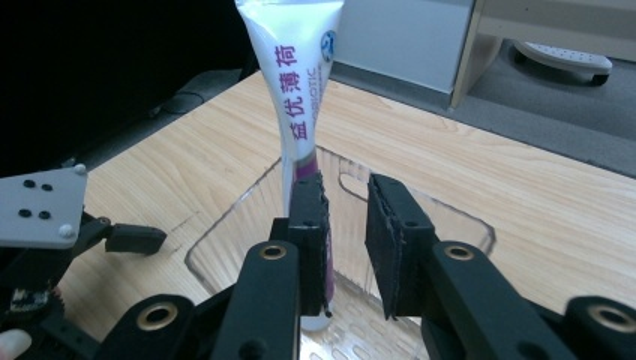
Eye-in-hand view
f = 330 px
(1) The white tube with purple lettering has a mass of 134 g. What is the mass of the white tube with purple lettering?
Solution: 134 g
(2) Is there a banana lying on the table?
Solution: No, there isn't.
(3) How far does the camera sit from the white toothpaste tube seen at column 297, row 96? (in centimeters) Round it. Number only.
Solution: 14
(4) If I'm looking through this camera, how far away is the container seen at column 240, row 225? (in centimeters) Round it. Number only.
Solution: 17
(5) Would the point at column 557, row 222 be farther from the viewpoint than the point at column 126, row 101? (Y/N)
Solution: N
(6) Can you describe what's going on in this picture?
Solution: A black robotic gripper is held open in front of a mostly white tube with purple Chinese lettering, which stands upright in or near a clear plastic tray on a light wooden table. Part of another robotic device is visible at the left. Behind the table are a grey floor, a pale panel and part of a white object with dark feet or wheels.
(7) Straight-line distance, the white toothpaste tube seen at column 297, row 96 to the container seen at column 240, row 225? (in centimeters) Round it. Number only.
Solution: 8
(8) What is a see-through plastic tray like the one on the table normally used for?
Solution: Holding or organizing small items.
